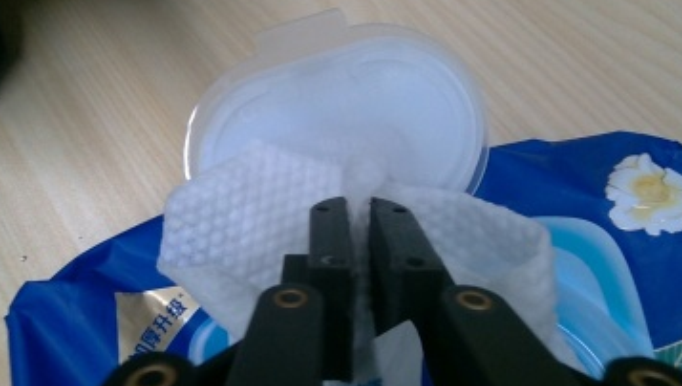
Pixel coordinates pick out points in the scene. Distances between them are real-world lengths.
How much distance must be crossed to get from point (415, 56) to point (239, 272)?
0.268ft

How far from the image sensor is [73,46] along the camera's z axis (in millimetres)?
171

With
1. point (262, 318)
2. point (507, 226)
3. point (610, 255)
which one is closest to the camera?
point (262, 318)

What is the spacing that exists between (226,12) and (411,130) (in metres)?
0.114

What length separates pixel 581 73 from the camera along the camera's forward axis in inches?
7.41

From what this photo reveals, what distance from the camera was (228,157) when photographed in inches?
4.54

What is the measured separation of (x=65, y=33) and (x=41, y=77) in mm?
23

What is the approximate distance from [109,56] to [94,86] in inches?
0.62

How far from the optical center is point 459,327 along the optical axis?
0.201 feet

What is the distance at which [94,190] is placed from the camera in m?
0.152

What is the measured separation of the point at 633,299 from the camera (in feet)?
0.339

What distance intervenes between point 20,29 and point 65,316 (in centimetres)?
14.7

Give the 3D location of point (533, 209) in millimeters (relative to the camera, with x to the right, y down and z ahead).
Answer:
(51, 4, 113)

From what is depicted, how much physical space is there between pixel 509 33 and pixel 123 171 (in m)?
0.176

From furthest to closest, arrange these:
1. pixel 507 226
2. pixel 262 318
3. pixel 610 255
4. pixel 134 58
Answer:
1. pixel 134 58
2. pixel 610 255
3. pixel 507 226
4. pixel 262 318

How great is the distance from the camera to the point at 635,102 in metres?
0.186

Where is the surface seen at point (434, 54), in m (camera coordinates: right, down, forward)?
(0.027, -0.041, 0.125)

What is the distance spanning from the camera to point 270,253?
0.087m

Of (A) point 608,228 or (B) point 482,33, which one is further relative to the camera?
(B) point 482,33

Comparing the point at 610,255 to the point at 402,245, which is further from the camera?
the point at 610,255

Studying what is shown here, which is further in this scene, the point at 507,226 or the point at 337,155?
the point at 337,155

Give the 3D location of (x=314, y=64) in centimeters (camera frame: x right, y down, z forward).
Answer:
(-0.8, -3.8, 12.2)

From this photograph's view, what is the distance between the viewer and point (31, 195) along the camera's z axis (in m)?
0.149
